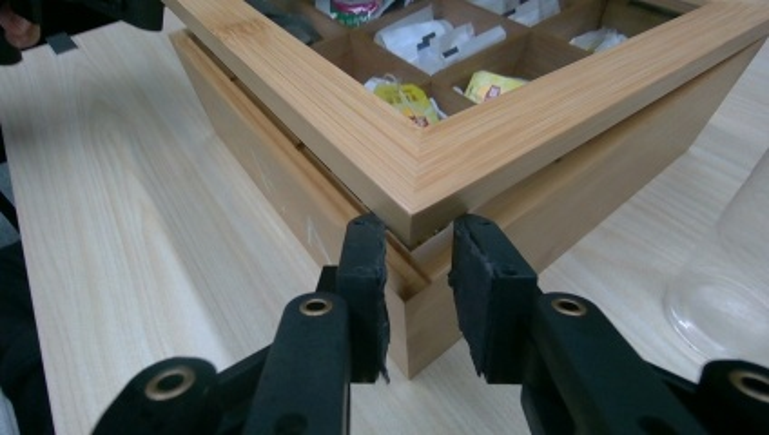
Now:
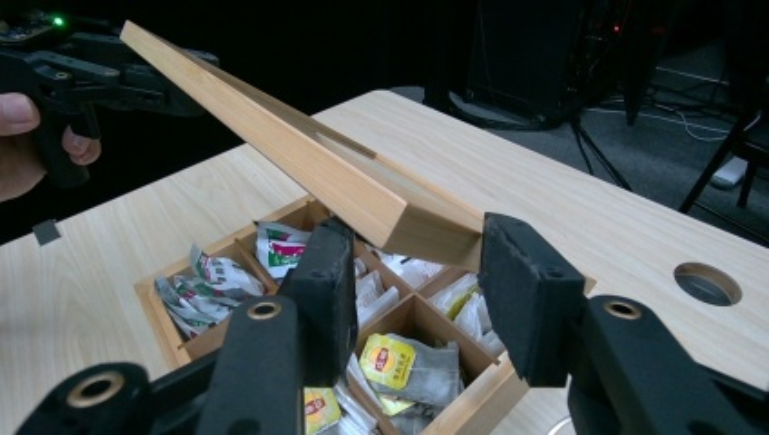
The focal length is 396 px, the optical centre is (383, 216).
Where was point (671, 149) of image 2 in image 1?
hidden
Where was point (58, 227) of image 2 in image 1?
[75, 40]
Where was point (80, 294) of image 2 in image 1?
[105, 96]
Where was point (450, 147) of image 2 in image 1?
out of view
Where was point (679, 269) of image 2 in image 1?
out of view
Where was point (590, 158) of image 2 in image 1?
hidden
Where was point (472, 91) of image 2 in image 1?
out of view
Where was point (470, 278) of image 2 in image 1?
[592, 32]
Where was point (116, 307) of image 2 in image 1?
[147, 105]
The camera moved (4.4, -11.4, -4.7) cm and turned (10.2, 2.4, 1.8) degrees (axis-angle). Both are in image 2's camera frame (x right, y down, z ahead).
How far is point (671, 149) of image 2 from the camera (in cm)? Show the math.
Same point in image 1: hidden, so can't triangulate
Depth by eye: about 160.0 cm
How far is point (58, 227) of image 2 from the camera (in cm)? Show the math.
Same point in image 1: (75, 40)
Lens distortion: small
Corrected for the turn = (75, 40) rotated by (-10.2, -2.4, -1.8) degrees = (63, 124)
Shift in y = 124 - 227 = -103 px
Pixels from centre = 124 - 216 = -92 px
Depth = (focal length * move down - pixels from centre * move ahead) / shift = (396 * (-11.4) - (-92) * (-4.7)) / (-103) = (-4514.4 - 432.4) / (-103) = -4946.8 / (-103) = 48.0 cm
